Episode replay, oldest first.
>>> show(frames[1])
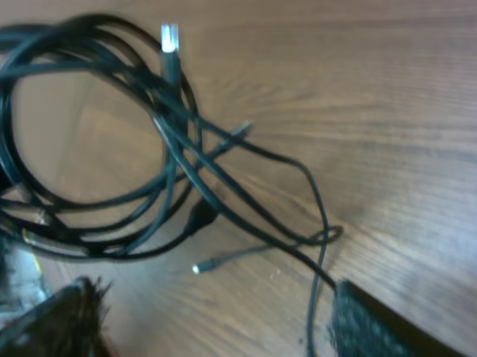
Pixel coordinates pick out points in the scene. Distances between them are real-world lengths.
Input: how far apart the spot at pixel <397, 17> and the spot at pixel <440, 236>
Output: 22.4 centimeters.
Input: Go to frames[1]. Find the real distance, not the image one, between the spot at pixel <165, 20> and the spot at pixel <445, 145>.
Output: 57.3 centimeters.
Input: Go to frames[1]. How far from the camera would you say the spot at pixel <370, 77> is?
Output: 34.4 centimeters.
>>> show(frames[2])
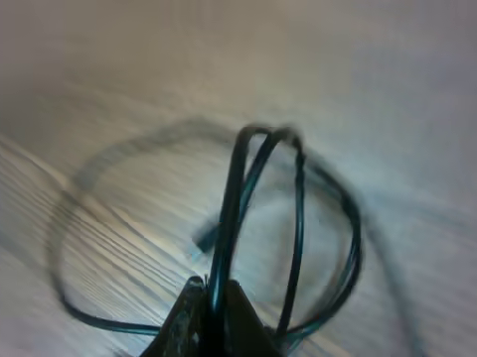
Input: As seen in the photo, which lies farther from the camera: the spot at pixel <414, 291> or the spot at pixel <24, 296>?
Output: The spot at pixel <24, 296>.
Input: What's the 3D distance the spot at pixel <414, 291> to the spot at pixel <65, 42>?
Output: 35.8 centimeters.
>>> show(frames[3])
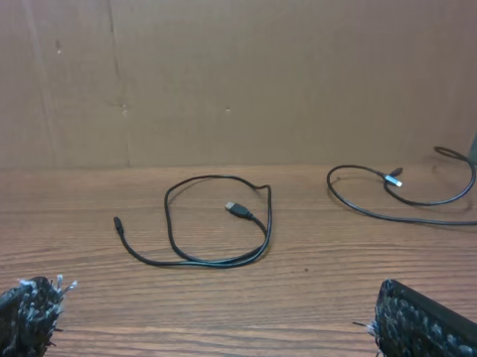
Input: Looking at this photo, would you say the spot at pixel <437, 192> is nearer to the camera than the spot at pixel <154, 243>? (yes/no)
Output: No.
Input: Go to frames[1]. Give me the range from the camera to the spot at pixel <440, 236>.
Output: 27.5 centimeters.
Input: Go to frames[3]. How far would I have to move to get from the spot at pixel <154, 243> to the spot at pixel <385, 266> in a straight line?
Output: 28.0 centimeters.
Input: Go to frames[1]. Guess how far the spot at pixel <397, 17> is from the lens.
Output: 33.9 centimeters.
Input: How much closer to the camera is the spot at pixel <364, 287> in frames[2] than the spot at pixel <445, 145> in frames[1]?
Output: 6.2 centimeters.
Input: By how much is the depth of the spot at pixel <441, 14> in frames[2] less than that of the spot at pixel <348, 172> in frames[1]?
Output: 8.4 centimeters.
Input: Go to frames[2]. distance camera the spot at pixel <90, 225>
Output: 25.9 centimeters.
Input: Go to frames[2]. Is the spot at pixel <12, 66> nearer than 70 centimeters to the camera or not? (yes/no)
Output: Yes.
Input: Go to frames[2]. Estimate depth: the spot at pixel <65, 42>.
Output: 29.6 centimeters.
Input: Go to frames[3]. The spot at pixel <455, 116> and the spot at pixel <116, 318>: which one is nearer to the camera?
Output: The spot at pixel <116, 318>.
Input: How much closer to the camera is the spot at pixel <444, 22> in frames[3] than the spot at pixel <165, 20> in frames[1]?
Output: 9.9 centimeters.
